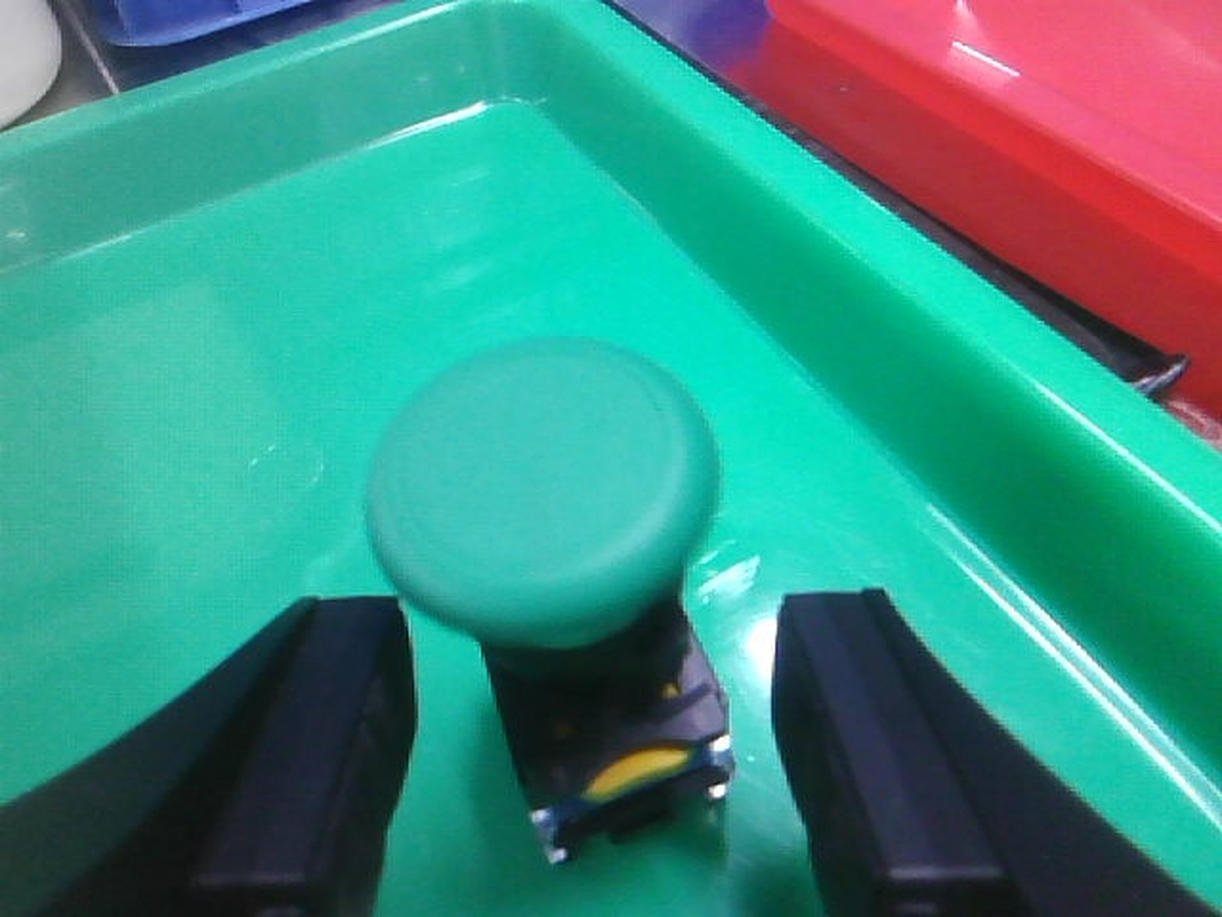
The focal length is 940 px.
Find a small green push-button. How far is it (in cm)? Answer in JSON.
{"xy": [545, 482], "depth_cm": 10.1}
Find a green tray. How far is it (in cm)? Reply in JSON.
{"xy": [252, 247], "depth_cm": 26.2}
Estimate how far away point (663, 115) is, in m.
0.234
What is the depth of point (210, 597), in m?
0.187
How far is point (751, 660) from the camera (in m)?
0.164
